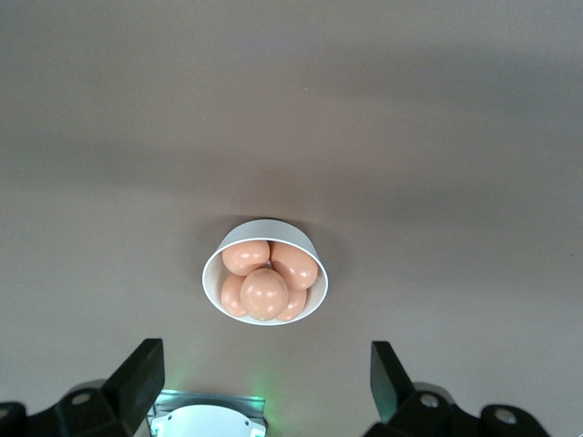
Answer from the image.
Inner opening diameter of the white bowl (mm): 111
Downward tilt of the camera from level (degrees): 54
